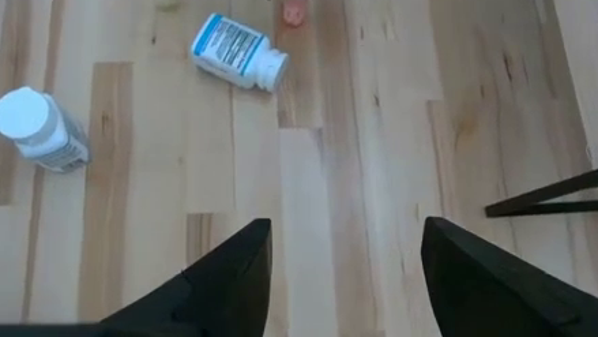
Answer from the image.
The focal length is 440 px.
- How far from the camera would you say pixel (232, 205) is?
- approximately 41.0 cm
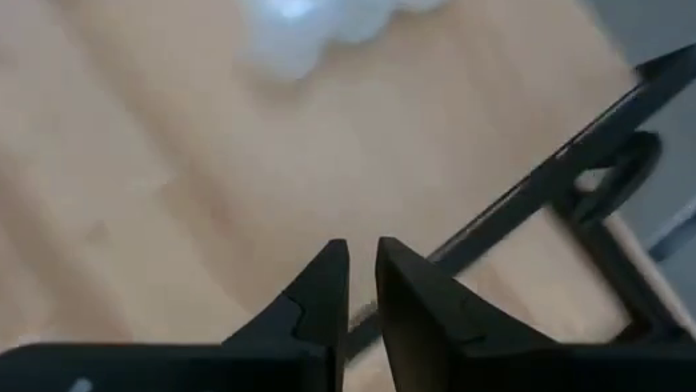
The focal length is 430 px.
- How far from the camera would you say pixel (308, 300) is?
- approximately 7.2 cm
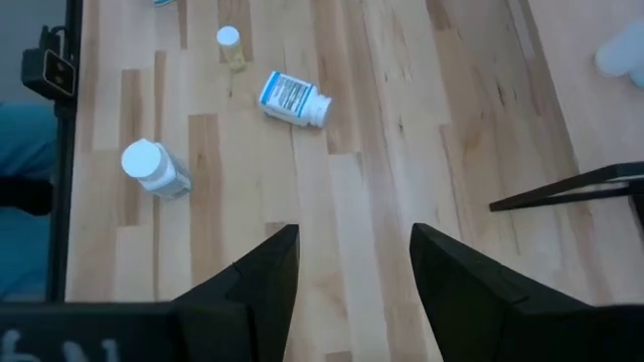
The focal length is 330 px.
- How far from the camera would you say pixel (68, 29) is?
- approximately 44.4 cm
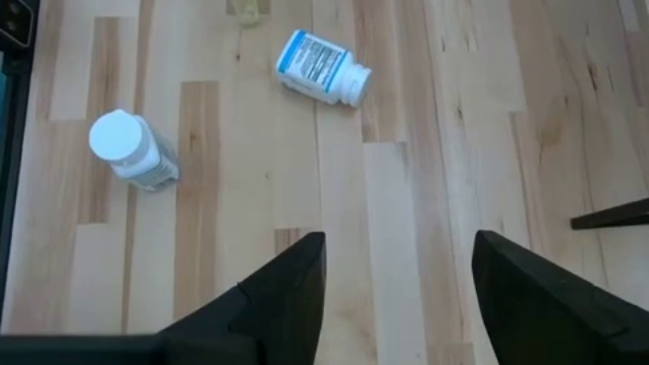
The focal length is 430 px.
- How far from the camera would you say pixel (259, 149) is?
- approximately 42.5 cm
